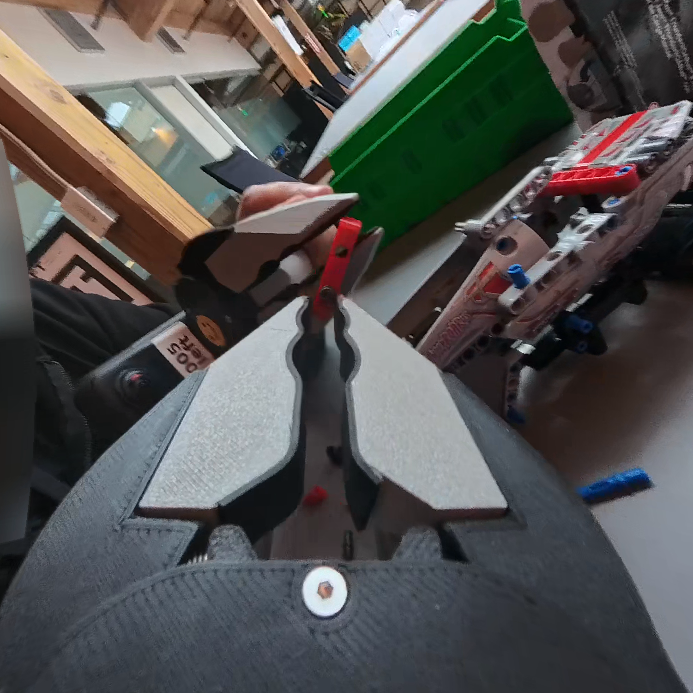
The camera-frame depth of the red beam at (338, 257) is 14 centimeters.
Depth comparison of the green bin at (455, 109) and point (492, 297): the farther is the green bin at (455, 109).
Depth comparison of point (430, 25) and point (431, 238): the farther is point (430, 25).
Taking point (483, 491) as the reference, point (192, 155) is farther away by 419 centimeters.
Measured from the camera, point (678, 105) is 16 centimeters away.
